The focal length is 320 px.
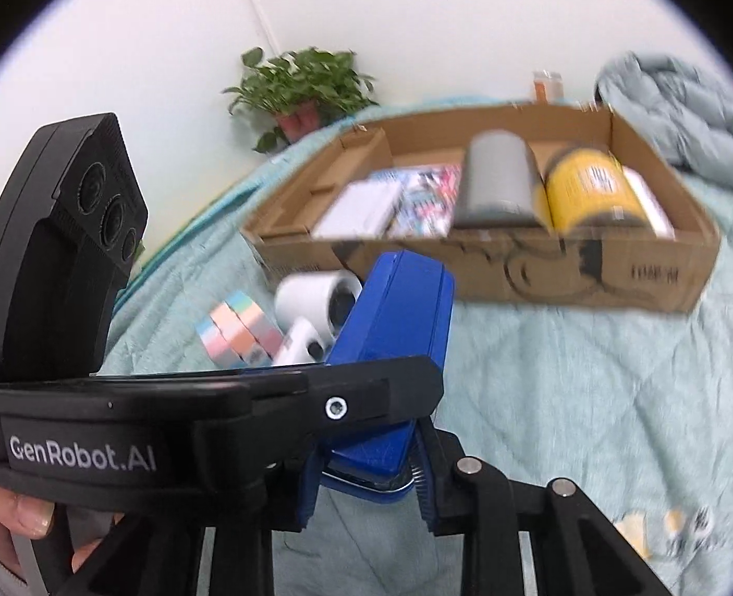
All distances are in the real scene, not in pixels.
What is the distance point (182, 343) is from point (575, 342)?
38.3 centimetres

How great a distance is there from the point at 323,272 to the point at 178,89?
87.3 cm

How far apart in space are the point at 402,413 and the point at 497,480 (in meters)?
0.03

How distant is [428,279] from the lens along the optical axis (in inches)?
6.53

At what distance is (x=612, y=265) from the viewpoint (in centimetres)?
15.5

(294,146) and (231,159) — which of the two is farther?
(231,159)

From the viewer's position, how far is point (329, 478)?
107 millimetres

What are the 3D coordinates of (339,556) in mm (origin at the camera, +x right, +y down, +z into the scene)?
(-16, 143, 135)

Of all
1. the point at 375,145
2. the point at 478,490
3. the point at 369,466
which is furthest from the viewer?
the point at 375,145

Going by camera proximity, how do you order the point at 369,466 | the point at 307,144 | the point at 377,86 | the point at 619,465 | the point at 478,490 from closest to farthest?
the point at 478,490, the point at 369,466, the point at 619,465, the point at 307,144, the point at 377,86

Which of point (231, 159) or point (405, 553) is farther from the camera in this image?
point (231, 159)

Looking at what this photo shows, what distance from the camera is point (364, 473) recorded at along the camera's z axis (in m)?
0.09

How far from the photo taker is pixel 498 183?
20.1 cm

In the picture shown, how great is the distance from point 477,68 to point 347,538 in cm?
107.2

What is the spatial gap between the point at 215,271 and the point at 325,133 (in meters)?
0.51

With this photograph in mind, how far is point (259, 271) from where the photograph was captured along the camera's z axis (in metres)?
0.37

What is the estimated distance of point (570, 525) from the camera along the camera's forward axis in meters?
0.05

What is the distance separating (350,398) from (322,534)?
0.14m

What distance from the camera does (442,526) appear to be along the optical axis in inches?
2.44

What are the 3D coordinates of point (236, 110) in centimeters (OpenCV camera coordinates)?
(-42.4, -62.0, 86.0)

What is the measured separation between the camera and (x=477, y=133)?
1.442 feet

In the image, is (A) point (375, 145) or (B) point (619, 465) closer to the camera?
(B) point (619, 465)

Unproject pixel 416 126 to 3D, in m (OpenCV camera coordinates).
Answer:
(0.081, -0.282, 0.466)
